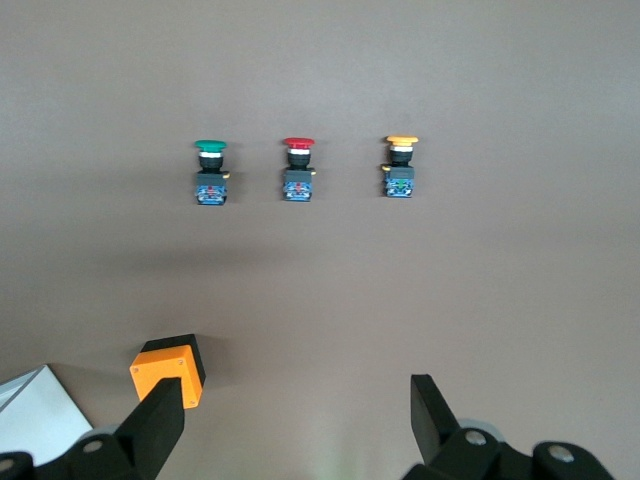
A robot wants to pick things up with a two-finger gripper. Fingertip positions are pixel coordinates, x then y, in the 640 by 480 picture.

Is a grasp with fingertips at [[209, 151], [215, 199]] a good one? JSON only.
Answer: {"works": false, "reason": "too_narrow"}

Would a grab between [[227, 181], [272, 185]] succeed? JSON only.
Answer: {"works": false, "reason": "finger_hits_object"}

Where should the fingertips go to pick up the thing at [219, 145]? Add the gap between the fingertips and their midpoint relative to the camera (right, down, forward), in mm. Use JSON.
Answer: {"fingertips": [[192, 170], [238, 174]], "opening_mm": 58, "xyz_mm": [-135, -88, 489]}

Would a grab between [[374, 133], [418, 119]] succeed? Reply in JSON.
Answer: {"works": false, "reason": "slips"}

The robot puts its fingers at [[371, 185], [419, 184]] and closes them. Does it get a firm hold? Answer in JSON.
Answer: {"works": true}

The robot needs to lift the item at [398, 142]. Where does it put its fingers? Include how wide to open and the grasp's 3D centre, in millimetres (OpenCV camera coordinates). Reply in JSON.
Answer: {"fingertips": [[375, 167], [416, 167]], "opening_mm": 56, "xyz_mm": [97, -98, 510]}

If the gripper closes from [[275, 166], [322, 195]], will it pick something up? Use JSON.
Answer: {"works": true}

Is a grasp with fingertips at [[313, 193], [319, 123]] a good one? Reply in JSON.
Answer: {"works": false, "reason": "finger_hits_object"}

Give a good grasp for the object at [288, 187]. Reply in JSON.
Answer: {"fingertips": [[277, 168], [321, 170]]}

